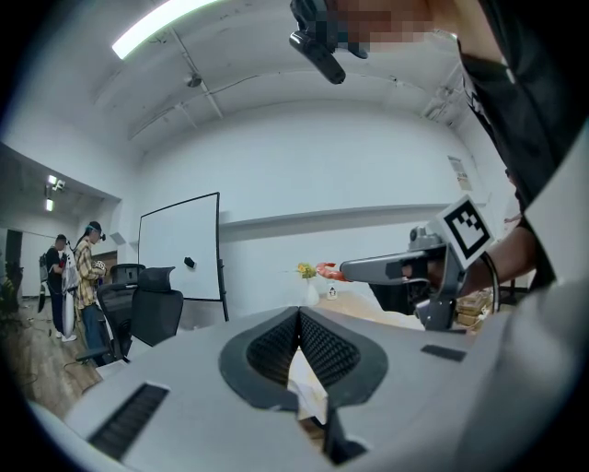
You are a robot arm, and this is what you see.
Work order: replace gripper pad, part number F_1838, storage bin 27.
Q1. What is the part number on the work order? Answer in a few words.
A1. F_1838

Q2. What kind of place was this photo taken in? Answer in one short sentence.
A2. It is an indoor room with white walls, like an office or workshop.

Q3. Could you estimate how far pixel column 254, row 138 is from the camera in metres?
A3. Roughly 1.32 meters from the viewpoint.

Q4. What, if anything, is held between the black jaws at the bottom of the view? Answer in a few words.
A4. Nothing that can be seen

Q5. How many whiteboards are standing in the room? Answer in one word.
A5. One

